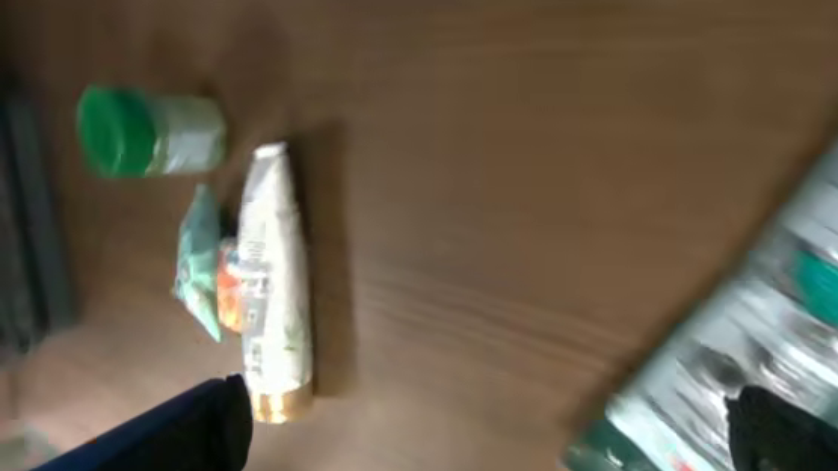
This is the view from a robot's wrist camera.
Prompt: Which way does the green-lidded jar at (153, 135) travel if it's shoved outward, away from the photo's middle, right or left?
Response: left

Prompt: If the teal packet at (200, 234) gets towed away from the middle of the image, which side goes last, left or right?
Response: right

Prompt: For the slowest grab of the green-lidded jar at (153, 135), should the gripper parked at the left or right edge of the picture be used?
Response: right

Prompt: If you faced the camera, which of your ears, right or left, would be farther from the teal packet at (200, 234)?
Response: left

Prompt: If the picture were mirrored top-to-bottom, would the green lid at (115, 126) then sit nearer the top edge than the teal packet at (200, 234)?
Response: no

